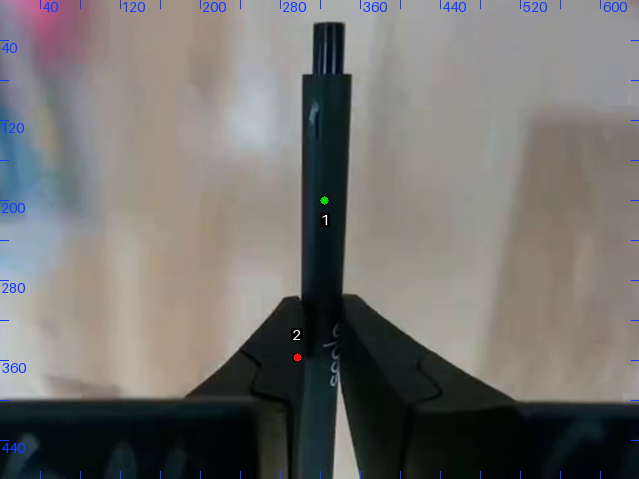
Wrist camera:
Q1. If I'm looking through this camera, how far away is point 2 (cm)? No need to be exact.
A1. Approximately 7 centimetres.

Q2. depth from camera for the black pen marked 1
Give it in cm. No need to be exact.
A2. Approximately 9 centimetres.

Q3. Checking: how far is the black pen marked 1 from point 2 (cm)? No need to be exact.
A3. Approximately 3 centimetres.

